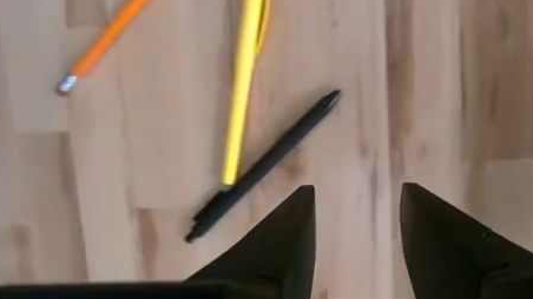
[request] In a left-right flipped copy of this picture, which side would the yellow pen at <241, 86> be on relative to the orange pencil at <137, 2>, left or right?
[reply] left
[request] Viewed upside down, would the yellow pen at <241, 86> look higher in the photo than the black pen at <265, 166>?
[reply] no
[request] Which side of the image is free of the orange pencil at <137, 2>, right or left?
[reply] right
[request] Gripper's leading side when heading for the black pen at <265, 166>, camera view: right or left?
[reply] left
